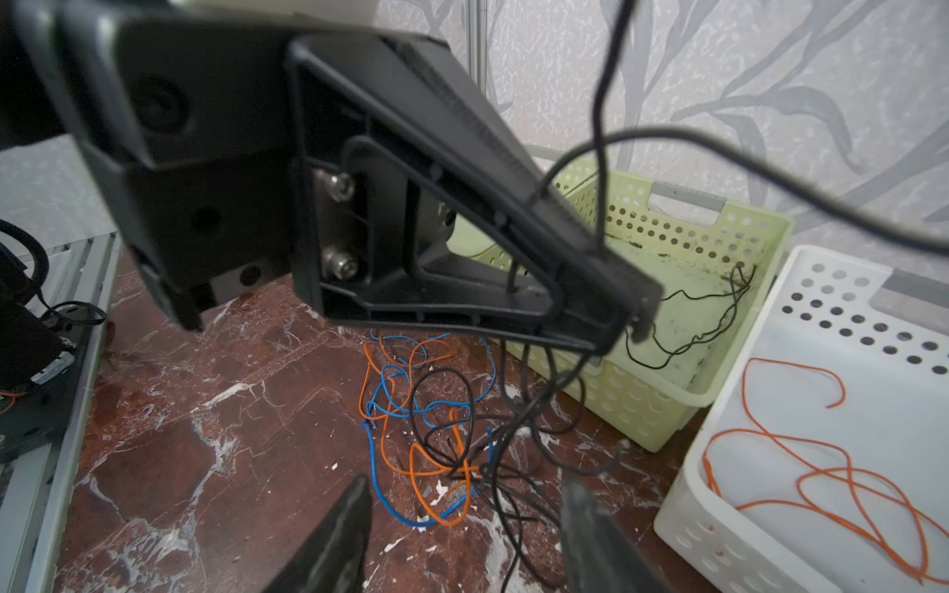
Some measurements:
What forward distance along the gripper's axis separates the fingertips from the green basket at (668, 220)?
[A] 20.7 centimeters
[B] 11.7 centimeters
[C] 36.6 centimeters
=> C
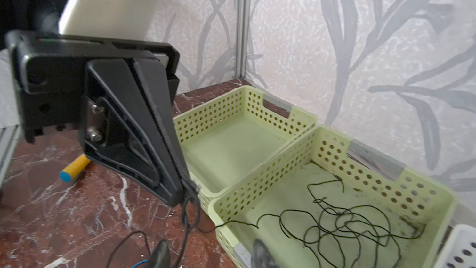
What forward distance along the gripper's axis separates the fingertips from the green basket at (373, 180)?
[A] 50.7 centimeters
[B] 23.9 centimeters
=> B
